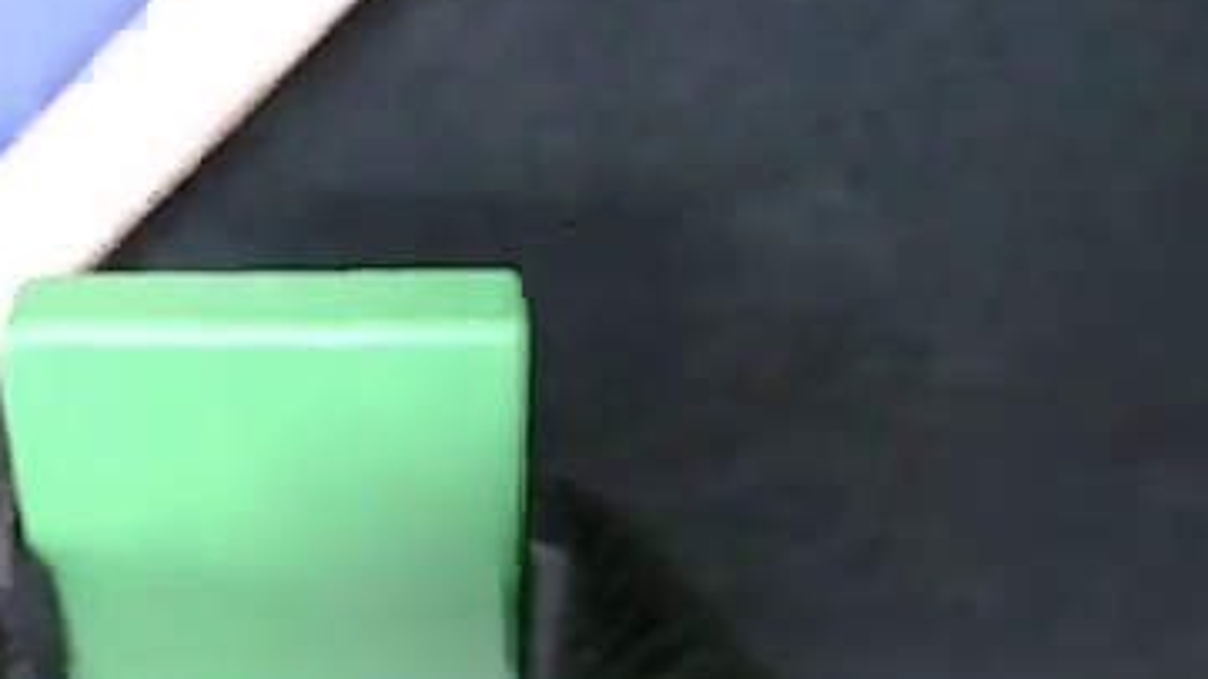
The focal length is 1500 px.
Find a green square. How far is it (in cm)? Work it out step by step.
Pixel: (269, 466)
Edges: (21, 500), (523, 500)
Size in pixels = 523 - 21 = 502 px
Actual size: about 3.8 cm
Distance = focal length * actual size / size in pixels = 1500 * 3.8 / 502 = 11.4 cm
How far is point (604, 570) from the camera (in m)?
0.113
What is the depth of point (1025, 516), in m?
0.140
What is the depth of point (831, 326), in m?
0.131
